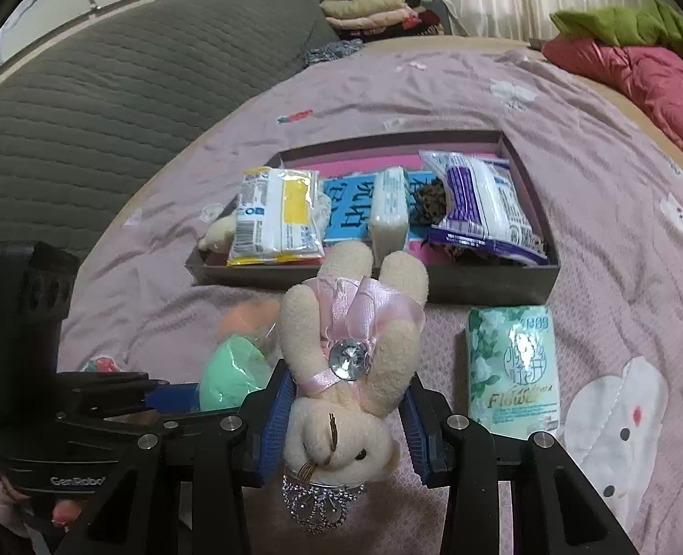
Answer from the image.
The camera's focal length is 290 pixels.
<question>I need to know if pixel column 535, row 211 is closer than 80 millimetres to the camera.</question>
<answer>no</answer>
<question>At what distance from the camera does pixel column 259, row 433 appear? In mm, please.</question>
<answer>Estimated at 72 millimetres.</answer>
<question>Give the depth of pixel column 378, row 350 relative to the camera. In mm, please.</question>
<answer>I'd say 97 millimetres.</answer>
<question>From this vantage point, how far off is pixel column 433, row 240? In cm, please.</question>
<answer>It's roughly 15.3 centimetres from the lens.</answer>
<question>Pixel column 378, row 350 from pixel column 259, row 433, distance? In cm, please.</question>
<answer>Around 4.8 centimetres.</answer>
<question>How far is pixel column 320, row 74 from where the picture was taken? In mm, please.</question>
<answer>It's 716 millimetres away.</answer>
